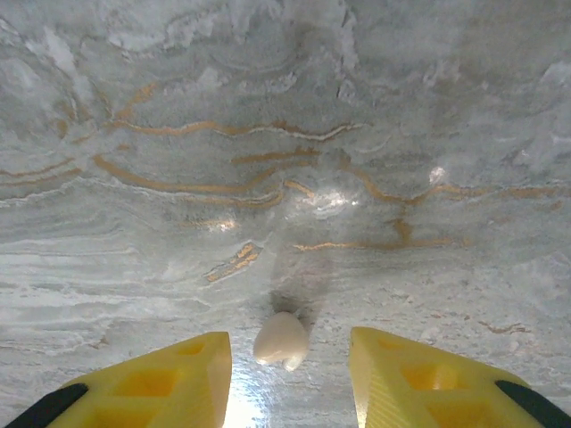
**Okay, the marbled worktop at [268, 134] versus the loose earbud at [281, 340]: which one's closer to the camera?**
marbled worktop

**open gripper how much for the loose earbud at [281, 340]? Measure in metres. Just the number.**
0.018

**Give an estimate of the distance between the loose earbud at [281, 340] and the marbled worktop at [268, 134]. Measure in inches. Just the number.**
2.6

